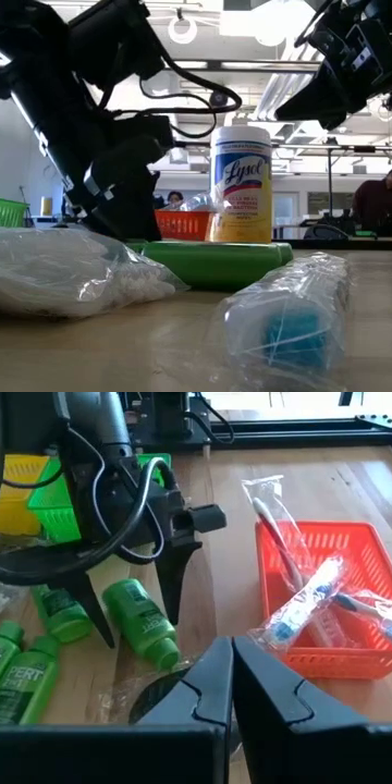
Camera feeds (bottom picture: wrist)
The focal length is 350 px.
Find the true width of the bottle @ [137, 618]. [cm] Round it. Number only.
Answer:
4
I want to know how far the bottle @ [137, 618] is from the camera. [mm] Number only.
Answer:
283
